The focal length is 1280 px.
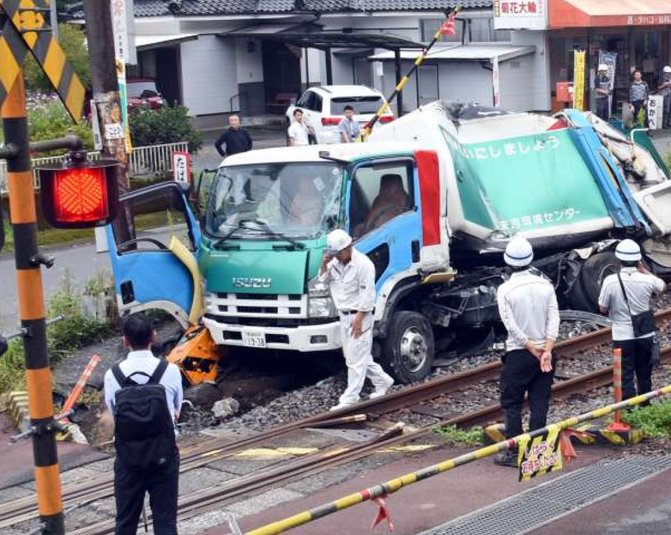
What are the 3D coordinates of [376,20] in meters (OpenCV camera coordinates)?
(1.28, -7.78, 40.50)

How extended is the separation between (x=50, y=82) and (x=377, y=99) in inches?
1035

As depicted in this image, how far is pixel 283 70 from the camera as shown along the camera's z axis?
41542 mm

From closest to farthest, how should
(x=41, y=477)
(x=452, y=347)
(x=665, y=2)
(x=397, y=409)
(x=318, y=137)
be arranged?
(x=41, y=477), (x=397, y=409), (x=452, y=347), (x=318, y=137), (x=665, y=2)

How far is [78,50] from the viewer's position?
32.2 meters

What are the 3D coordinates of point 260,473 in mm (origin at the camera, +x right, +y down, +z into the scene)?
(-592, 1623, 10113)

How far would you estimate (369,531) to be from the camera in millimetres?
8512

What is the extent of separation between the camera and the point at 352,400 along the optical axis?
40.3 ft

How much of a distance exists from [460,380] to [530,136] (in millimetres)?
4248

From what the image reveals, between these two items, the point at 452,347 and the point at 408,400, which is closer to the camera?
the point at 408,400

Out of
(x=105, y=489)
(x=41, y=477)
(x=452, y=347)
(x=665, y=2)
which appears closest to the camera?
(x=41, y=477)

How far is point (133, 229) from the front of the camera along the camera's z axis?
13702 mm

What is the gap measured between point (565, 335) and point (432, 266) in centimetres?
224

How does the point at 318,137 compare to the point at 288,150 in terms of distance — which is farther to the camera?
the point at 318,137

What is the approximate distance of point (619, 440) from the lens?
10.3m

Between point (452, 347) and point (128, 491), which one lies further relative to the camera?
point (452, 347)

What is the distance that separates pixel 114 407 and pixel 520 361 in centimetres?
346

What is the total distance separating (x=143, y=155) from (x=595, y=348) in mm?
12976

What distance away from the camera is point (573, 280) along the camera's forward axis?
1597 centimetres

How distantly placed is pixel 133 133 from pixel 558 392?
16.0 m

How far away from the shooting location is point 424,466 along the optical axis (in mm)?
10084

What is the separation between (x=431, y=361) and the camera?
13699 mm

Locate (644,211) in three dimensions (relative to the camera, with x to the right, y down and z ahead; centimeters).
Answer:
(405, -73, 1684)
